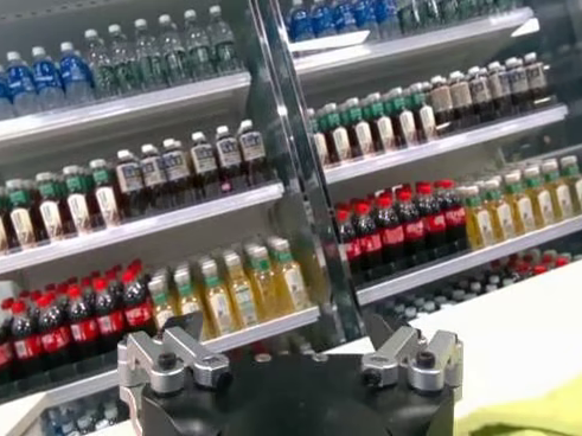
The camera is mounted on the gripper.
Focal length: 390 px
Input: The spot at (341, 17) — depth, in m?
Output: Maybe 1.228 meters.
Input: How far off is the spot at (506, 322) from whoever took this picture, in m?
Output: It's 0.531 meters away.
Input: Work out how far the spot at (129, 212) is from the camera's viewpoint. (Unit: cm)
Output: Maybe 103.3 centimeters.
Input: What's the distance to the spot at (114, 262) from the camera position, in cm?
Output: The spot at (114, 262) sits about 127.7 centimeters away.
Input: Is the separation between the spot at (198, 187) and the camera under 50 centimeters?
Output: no
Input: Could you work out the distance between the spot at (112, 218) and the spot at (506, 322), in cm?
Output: Around 91.1 centimeters.
